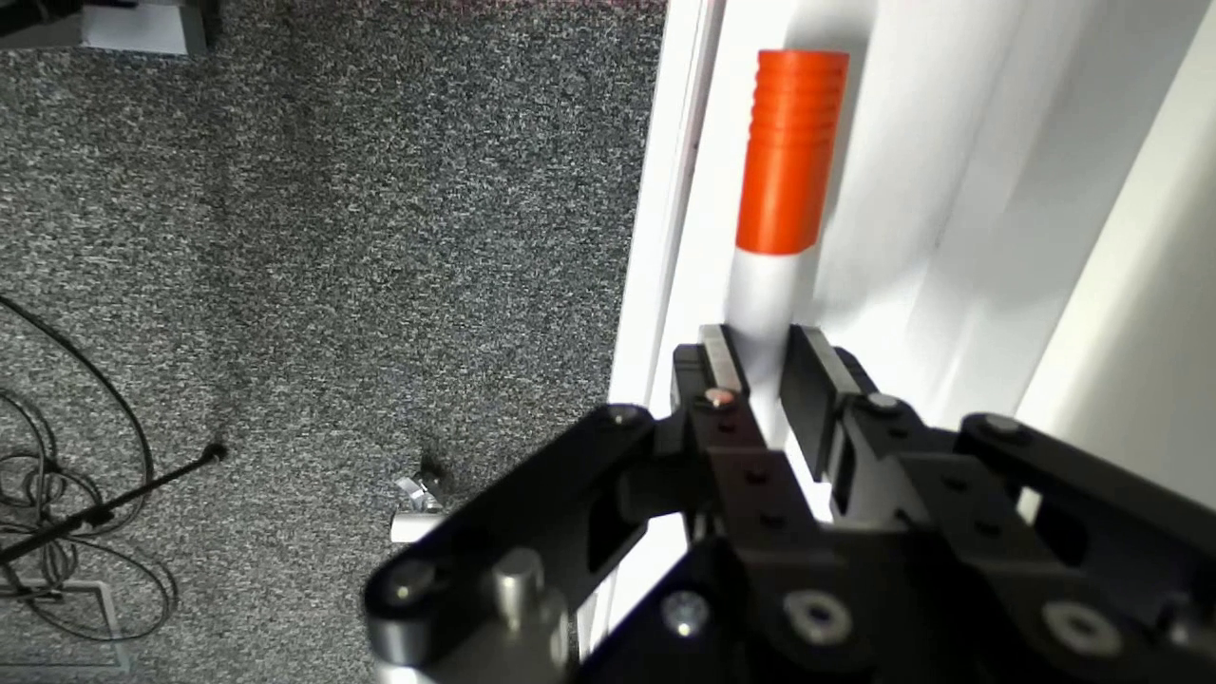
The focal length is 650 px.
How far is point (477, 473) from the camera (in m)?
1.020
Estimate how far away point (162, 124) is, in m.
0.762
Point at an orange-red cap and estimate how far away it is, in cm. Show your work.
Position in the image: (800, 77)
Edges: (779, 253), (804, 52)
Size in pixels = sqrt((804 - 779)^2 + (253 - 52)^2) = 203 px
Actual size ≈ 4.5 cm
Depth = focal length * actual size / size in pixels = 650 * 4.5 / 203 = 14.4 cm
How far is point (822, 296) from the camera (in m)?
0.186
